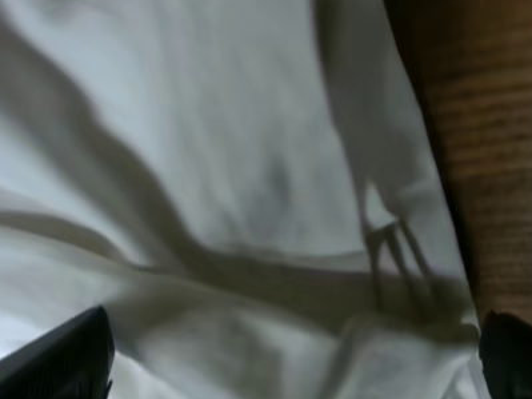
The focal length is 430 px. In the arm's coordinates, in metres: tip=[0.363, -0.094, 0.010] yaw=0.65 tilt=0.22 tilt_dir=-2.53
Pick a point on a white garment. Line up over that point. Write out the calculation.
White garment: at (130, 172)
Where the gripper would land: (320, 279)
Offset right in the picture ≈ -0.052 m
Offset up in the picture ≈ 0.024 m
Picture right, in the arm's axes = (cos(yaw), sin(yaw)) = (cos(0.65), sin(0.65)) = (0.796, 0.605)
Picture up, in the arm's axes = (-sin(yaw), cos(yaw)) = (-0.605, 0.796)
Move = offset right × picture right + offset up × picture up = -0.052 × (0.796, 0.605) + 0.024 × (-0.605, 0.796) = (-0.056, -0.012) m
Target = tip + move = (0.363, -0.094) + (-0.056, -0.012) = (0.307, -0.106) m
Length of the move = √((-0.056)² + (-0.012)²) = 0.057 m
Lined up to begin with (within 0.02 m)? 0.057 ≥ 0.02, so no
